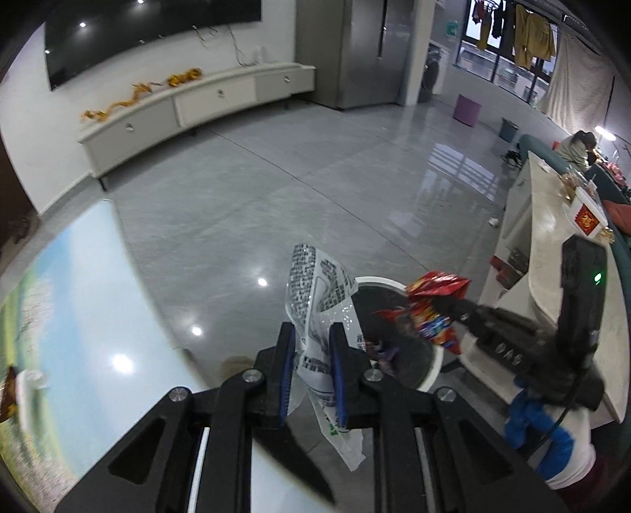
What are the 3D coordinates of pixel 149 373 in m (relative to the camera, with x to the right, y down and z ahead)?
(-0.130, 0.085, 0.147)

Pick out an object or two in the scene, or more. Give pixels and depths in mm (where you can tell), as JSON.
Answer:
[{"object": "brown wrapper", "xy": [6, 395]}, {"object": "white printed plastic bag", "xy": [320, 300]}, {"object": "TV cabinet", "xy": [197, 103], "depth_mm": 1182}, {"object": "white counter", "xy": [552, 276]}, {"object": "bin", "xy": [430, 363], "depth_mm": 374}]

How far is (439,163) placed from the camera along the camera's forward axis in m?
1.36

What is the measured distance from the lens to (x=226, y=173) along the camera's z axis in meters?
1.12

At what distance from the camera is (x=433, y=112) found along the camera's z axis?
7.393 feet

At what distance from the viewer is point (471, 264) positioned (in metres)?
0.86

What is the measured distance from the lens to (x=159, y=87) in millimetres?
1026

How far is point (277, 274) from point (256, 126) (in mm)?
1292

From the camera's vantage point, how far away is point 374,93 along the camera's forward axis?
1827 millimetres

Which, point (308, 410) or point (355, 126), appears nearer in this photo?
point (308, 410)

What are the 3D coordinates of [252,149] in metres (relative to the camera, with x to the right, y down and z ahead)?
(-0.353, -0.685, 1.277)

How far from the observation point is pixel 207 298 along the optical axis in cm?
70.6

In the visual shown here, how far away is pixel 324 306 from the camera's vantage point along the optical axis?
0.421ft

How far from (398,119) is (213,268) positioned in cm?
205.7

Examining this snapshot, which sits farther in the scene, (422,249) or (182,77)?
(182,77)

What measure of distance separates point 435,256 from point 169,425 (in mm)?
975

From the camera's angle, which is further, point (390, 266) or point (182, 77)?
point (182, 77)

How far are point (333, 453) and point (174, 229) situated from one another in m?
0.96
